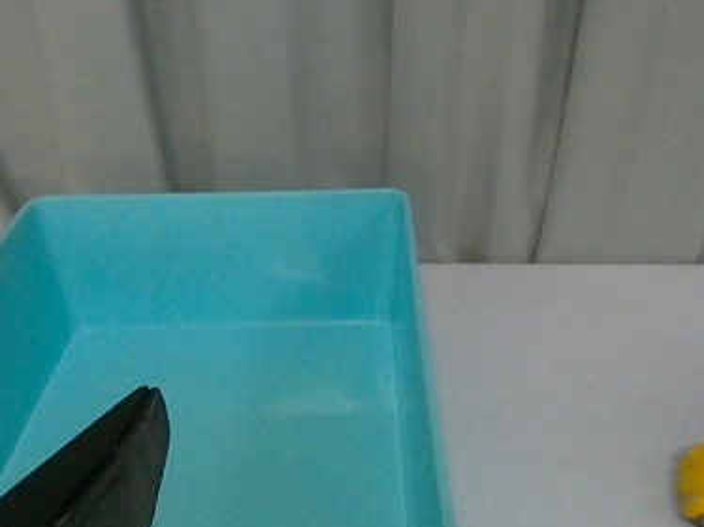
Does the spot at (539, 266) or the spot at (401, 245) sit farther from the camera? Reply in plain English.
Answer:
Between the spot at (539, 266) and the spot at (401, 245), the one lying at greater depth is the spot at (539, 266).
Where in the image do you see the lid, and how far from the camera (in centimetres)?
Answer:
No lid in view, so I can't say.
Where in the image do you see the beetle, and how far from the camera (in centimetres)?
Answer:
The camera can't see the beetle from here.
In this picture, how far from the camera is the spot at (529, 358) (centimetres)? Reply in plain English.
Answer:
The spot at (529, 358) lies at roughly 49.2 centimetres from the camera.
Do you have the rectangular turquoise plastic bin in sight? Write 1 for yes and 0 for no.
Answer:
1
